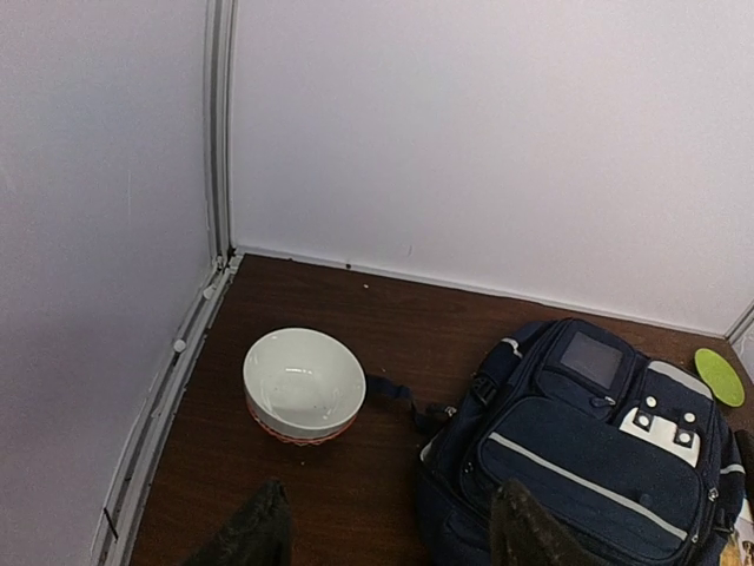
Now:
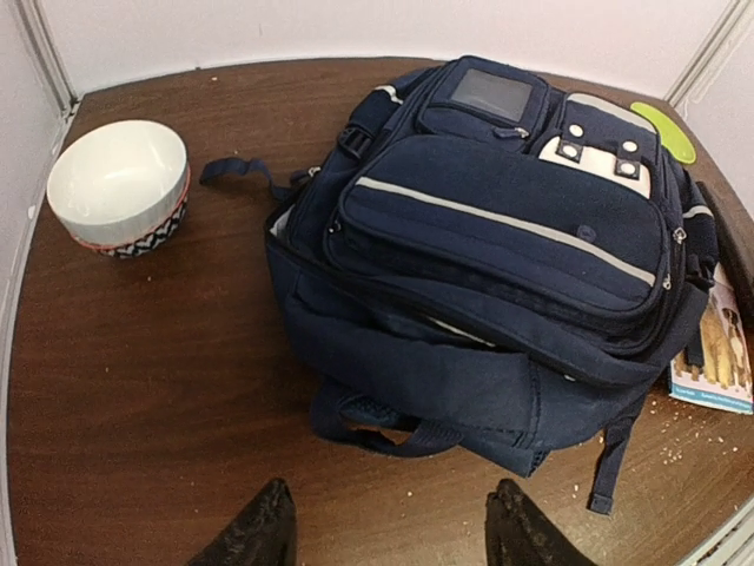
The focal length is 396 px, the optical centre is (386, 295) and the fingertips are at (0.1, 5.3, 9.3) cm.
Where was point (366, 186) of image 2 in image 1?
[497, 442]
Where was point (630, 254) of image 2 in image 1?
[673, 516]
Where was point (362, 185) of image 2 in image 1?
[493, 440]
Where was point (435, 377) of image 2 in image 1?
out of view
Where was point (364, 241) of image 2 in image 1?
[489, 484]
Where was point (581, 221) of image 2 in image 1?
[643, 489]
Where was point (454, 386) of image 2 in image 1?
out of view
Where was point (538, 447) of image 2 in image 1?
out of view
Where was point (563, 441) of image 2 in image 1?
out of view
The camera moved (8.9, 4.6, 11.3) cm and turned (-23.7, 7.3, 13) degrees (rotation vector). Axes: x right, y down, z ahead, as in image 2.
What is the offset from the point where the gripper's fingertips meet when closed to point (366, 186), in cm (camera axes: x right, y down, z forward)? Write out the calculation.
Match in image 1: (497, 442)
Lens distortion: too large to triangulate
Depth by eye ≈ 29.4 cm
Right of the camera ≈ -1.5 cm
Down from the camera ≈ -8.3 cm
Offset = (right, down, depth) - fingertips = (-1.5, -8.3, 29.4) - (0.1, 5.3, 9.3) = (-1.6, -13.6, 20.1) cm
Between the fingers? no
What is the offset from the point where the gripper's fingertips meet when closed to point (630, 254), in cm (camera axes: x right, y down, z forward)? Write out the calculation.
Match in image 1: (673, 516)
Lens distortion: too large to triangulate
Depth by eye ≈ 23.4 cm
Right of the camera ≈ 16.6 cm
Down from the camera ≈ -2.8 cm
Offset = (right, down, depth) - fingertips = (16.6, -2.8, 23.4) - (0.1, 5.3, 9.3) = (16.5, -8.1, 14.1) cm
Between the fingers? no
